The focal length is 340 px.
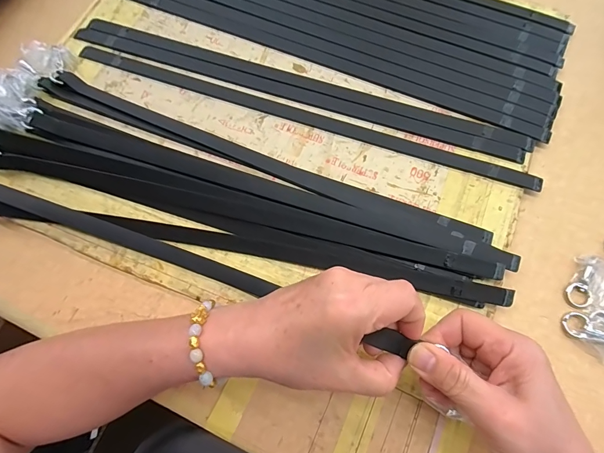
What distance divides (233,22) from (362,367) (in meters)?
0.399

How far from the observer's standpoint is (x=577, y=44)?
351 mm

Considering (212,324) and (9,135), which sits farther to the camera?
(9,135)

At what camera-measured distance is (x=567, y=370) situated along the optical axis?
26.6cm

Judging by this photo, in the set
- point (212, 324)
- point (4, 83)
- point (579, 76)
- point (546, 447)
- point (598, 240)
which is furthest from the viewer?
point (4, 83)

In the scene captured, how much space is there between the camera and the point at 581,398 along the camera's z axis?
0.258 m

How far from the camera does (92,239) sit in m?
0.346

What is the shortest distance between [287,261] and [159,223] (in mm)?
128

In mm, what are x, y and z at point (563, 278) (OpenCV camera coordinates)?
(242, 48, 287)

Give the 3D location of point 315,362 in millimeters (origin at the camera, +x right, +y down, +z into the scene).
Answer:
(9, 82, 205)

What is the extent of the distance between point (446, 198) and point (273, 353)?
8.54 inches

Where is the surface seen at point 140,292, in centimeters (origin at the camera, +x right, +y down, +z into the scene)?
(-14.4, 6.1, 32.9)

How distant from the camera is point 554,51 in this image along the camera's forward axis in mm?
344

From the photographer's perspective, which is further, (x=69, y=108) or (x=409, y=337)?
(x=69, y=108)

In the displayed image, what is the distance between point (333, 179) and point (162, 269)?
0.181 metres

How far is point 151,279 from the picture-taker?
1.077 ft

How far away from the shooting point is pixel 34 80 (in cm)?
39.2

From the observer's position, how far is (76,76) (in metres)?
0.403

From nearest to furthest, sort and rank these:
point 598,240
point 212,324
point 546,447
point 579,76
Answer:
point 546,447 < point 212,324 < point 598,240 < point 579,76

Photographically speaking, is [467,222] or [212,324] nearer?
[212,324]

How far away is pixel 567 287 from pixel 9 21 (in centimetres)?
68.8

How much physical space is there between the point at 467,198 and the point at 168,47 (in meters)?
0.372

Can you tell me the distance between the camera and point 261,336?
0.215m
